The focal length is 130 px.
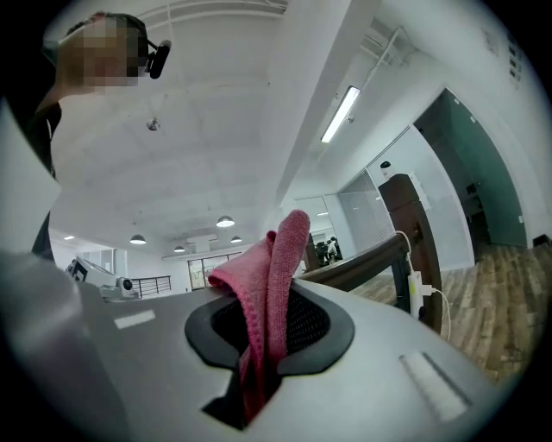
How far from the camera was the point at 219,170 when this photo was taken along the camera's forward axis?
3266mm

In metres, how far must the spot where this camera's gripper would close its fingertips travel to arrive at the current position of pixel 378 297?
2.248

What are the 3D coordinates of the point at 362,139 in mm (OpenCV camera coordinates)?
(1808, -1582, 2124)

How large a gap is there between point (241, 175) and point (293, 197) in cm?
172.3

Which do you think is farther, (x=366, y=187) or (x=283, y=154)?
(x=366, y=187)

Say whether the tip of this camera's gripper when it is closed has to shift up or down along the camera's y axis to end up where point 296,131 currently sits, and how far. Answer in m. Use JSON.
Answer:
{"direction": "up", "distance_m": 0.895}

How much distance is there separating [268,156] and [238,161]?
1.338 meters

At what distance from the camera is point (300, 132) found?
3.671 feet

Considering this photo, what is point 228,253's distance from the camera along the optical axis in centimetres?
675.1

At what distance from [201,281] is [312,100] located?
8286mm

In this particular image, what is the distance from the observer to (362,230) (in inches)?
105.71

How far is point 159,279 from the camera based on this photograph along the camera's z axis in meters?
4.898

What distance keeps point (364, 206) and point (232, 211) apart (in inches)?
181.33

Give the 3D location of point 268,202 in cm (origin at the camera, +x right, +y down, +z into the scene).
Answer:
(-12.5, -32.0, 287.3)

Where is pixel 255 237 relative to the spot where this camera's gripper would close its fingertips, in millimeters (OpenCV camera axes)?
(-1001, 1092, 6854)

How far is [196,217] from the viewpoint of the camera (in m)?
4.872

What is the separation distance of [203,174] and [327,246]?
4.372 meters

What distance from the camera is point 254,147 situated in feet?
9.497

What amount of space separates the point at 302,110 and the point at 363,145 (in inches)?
80.32

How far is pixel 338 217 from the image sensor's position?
3151mm

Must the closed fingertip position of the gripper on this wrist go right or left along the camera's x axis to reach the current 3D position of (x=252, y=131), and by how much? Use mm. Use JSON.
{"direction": "left", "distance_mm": 465}

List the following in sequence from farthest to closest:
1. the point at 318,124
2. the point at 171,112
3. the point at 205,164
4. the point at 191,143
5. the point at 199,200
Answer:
the point at 199,200
the point at 205,164
the point at 191,143
the point at 171,112
the point at 318,124

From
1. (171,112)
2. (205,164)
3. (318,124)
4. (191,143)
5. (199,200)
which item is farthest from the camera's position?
(199,200)

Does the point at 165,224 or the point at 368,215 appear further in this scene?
the point at 165,224

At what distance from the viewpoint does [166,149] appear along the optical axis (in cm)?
214.6

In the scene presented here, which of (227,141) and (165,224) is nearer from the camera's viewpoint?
(227,141)

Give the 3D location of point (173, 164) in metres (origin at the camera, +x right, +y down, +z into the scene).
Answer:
(-2.435, -1.269, 2.567)
